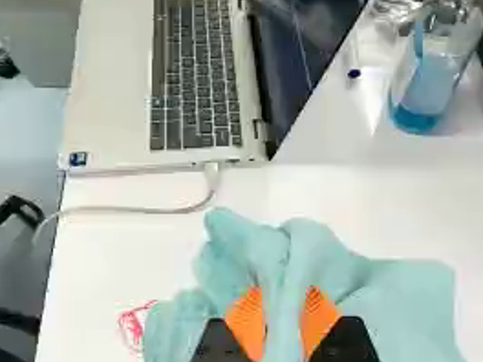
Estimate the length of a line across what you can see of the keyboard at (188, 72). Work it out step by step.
True size ~ 10.0 cm
Opposite edges: (152, 74), (235, 70)
Size in the image = sqrt((235 - 152)**2 + (74 - 70)**2) = 83 px
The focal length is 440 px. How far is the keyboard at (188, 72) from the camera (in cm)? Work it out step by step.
Distance = focal length * true size / size in the image = 440 * 10.0 / 83 = 53.0 cm
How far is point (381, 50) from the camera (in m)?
0.60
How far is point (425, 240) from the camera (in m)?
0.46
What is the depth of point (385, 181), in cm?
49.4
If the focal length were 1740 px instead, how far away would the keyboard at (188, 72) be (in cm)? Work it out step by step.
Distance = focal length * true size / size in the image = 1740 * 10.0 / 83 = 209.6 cm
